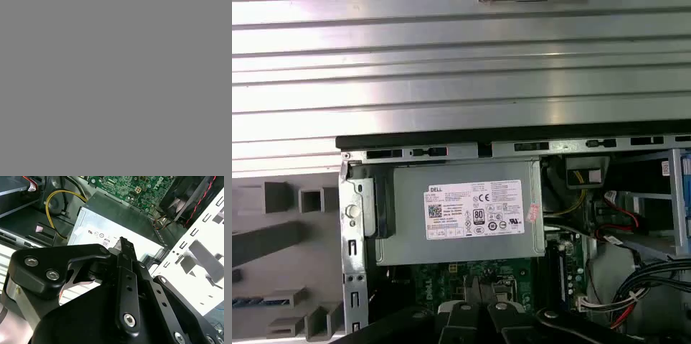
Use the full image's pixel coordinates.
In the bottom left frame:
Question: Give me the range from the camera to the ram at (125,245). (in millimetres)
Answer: Its depth is about 151 mm.

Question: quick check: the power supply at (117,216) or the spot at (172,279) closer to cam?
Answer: Should be the power supply at (117,216).

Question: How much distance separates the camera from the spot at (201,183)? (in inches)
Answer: It's 6.8 in away.

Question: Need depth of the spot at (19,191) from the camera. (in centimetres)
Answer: The depth is 24.8 cm.

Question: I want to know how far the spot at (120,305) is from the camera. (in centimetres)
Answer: 7.1 cm.

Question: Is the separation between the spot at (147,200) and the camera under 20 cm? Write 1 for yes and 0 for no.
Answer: 0

